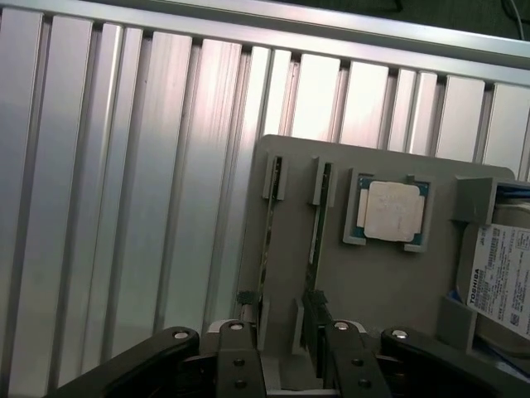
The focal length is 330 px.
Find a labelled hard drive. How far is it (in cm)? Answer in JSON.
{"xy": [501, 283], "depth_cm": 20.4}
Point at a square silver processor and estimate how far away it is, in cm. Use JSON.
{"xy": [389, 211], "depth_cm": 24.1}
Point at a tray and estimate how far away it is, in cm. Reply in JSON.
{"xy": [389, 290], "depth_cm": 25.5}
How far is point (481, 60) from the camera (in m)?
0.27
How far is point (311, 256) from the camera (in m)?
0.25
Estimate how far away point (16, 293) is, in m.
0.26
